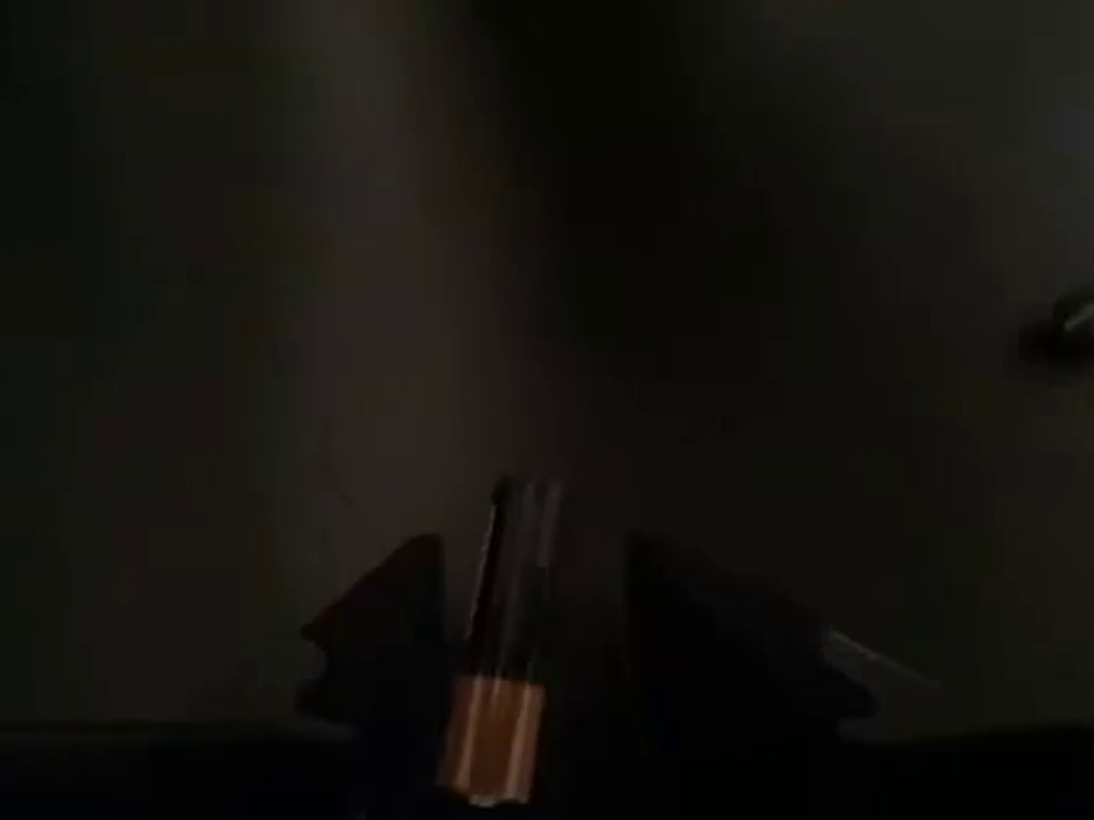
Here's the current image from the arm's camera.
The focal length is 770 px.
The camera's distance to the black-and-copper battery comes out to 0.109 metres.
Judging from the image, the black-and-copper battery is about 0.048 metres long.
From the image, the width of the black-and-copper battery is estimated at 0.011 metres.
